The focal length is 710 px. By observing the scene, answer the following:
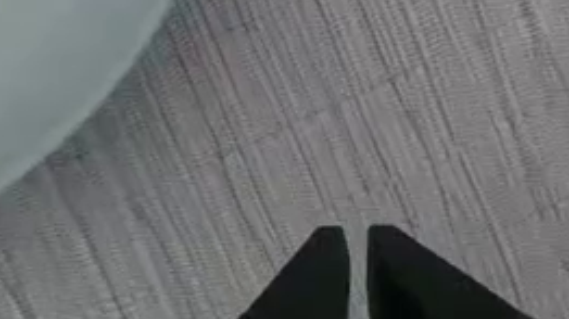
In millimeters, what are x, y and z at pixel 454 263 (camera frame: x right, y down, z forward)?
(39, 24, 163)

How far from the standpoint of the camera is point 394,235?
0.335 ft

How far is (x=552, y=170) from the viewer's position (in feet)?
0.527

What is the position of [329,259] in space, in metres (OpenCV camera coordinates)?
(0.006, 0.013, 0.091)

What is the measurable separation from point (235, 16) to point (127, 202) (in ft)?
0.156

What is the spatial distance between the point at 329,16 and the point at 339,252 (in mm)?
73

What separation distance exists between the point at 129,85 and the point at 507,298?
99 mm

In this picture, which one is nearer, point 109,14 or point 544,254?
point 109,14

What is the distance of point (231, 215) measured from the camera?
0.158m

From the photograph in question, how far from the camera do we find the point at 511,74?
0.516 ft

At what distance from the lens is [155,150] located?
15.5 centimetres

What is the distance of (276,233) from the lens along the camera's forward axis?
15.9 cm

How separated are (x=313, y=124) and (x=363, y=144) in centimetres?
1.2

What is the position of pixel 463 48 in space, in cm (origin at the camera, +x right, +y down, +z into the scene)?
(4.0, -2.5, 15.6)

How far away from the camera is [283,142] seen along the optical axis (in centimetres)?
15.7

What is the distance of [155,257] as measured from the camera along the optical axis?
0.158 meters

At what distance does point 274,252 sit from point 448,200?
4.1 centimetres

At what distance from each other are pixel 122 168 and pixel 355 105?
53mm

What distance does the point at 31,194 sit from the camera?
155 millimetres
